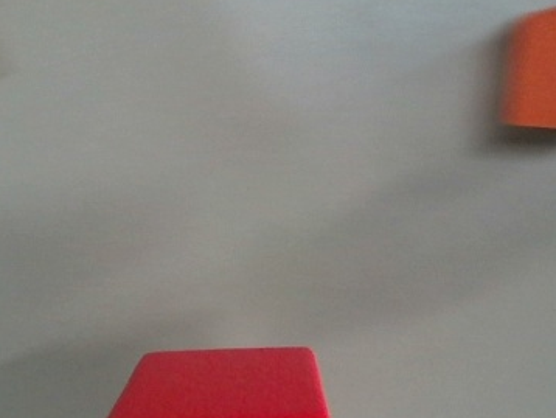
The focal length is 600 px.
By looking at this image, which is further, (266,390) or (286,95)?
(286,95)

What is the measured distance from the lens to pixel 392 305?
0.939ft

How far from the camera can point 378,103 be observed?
0.881 feet

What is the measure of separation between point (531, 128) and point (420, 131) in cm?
5.7

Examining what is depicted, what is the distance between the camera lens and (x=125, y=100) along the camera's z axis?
244mm

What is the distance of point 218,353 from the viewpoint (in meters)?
0.16

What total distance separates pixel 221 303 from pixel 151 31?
0.12 m

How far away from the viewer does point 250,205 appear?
0.862ft

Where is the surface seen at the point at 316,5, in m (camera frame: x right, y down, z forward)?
(0.016, -0.084, 0.255)

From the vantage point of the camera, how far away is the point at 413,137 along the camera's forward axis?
27.5 cm

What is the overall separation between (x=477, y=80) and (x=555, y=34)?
0.118 feet

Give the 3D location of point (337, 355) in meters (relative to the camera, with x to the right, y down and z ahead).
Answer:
(0.028, 0.070, 0.284)

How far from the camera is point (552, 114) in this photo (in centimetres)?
25.6

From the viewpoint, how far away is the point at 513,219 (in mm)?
293

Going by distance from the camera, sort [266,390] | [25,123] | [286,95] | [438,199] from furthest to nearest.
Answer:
[438,199] → [286,95] → [25,123] → [266,390]

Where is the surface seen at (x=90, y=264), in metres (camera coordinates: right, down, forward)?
(-0.079, 0.024, 0.251)

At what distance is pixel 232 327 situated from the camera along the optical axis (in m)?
0.27

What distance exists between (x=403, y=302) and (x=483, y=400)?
0.243 feet

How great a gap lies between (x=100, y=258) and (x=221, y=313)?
2.29 inches

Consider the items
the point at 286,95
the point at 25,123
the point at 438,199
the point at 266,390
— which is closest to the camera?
the point at 266,390

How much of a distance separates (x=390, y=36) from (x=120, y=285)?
0.519 feet

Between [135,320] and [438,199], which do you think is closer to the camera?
[135,320]

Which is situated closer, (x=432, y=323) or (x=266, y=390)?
(x=266, y=390)
